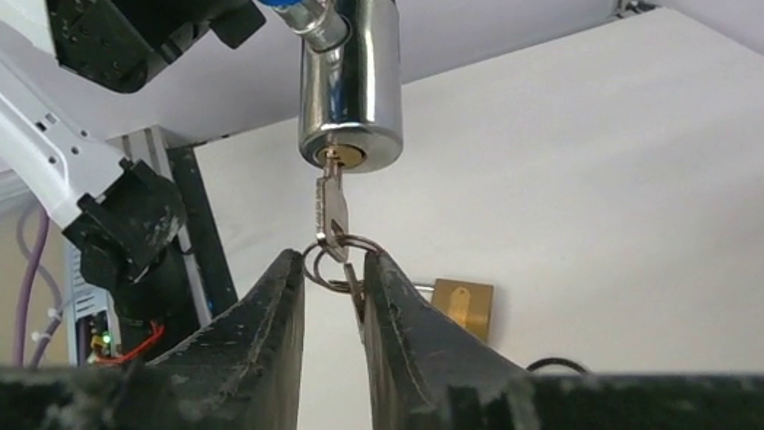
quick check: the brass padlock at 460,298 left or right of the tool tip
Right, no doubt.

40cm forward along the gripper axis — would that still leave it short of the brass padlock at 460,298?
no

